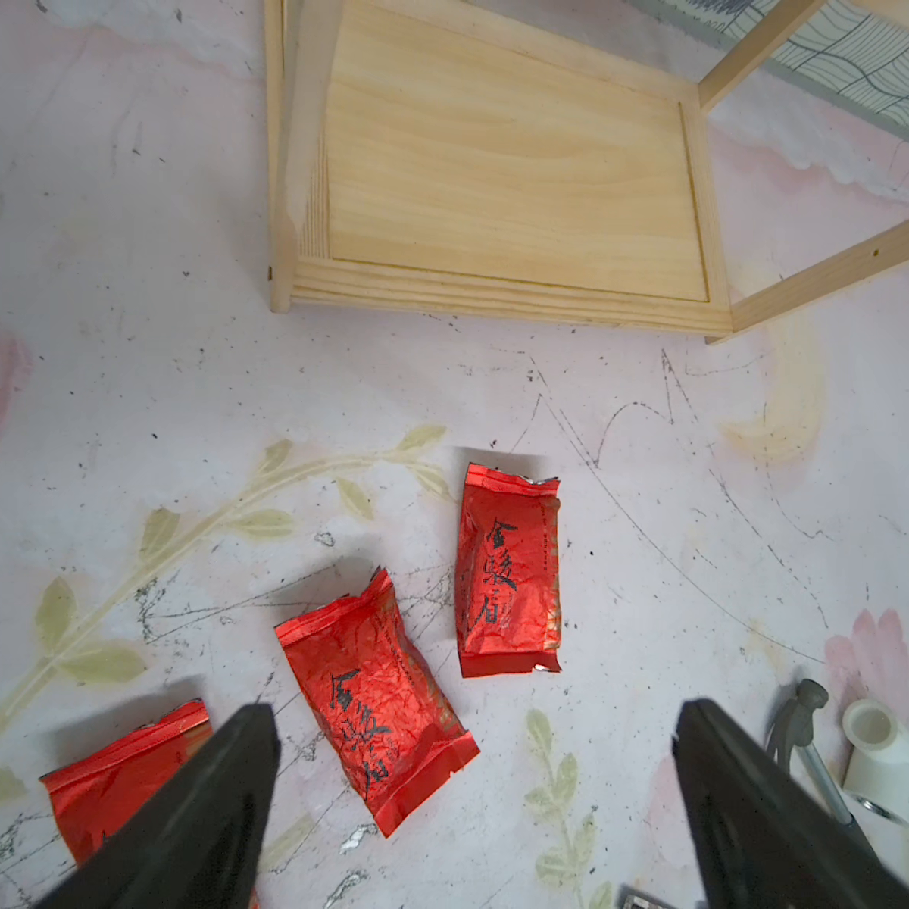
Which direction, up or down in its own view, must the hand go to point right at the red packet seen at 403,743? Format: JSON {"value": "down"}
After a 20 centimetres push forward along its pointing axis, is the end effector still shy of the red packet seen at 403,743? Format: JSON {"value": false}
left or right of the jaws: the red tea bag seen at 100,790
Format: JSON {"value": "left"}
